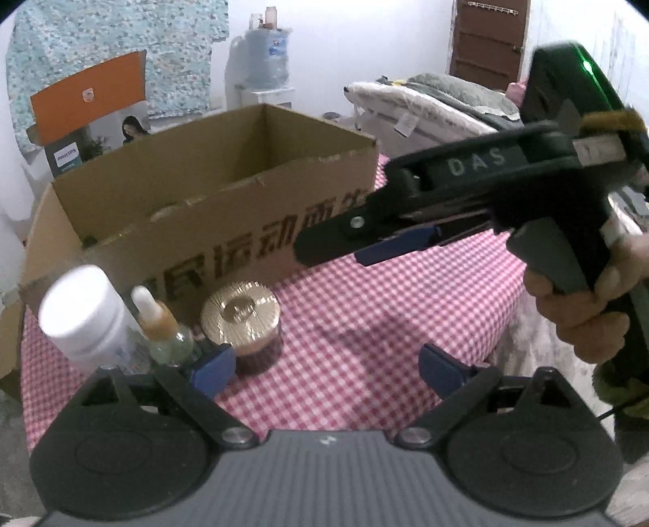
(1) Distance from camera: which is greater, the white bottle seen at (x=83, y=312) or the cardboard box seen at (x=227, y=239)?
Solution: cardboard box
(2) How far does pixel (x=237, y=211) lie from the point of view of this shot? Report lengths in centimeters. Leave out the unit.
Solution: 21
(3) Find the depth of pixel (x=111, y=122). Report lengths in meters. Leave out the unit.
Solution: 0.82
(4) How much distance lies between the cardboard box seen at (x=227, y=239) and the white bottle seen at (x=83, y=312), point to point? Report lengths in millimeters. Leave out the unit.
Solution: 118
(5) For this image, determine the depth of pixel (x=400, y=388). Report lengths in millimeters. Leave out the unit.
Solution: 211
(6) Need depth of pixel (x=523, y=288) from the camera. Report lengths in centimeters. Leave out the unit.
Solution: 30
